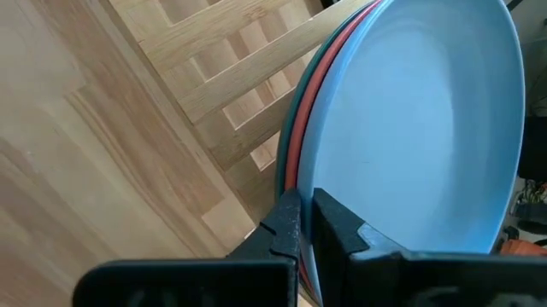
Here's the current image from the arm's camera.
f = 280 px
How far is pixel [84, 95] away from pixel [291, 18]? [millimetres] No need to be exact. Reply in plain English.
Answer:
approx 239 mm
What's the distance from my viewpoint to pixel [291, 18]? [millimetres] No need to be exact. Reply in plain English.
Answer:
I'd estimate 336 mm.
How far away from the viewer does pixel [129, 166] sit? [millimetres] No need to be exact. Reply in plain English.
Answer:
About 267 mm from the camera.
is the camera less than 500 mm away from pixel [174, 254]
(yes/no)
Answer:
Yes
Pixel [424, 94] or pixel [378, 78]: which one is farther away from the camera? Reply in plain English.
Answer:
The more distant is pixel [424, 94].
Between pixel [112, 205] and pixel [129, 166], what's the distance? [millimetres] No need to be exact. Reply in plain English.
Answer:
Straight line: 41 mm.
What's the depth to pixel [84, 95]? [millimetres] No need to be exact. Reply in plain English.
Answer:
242 mm.
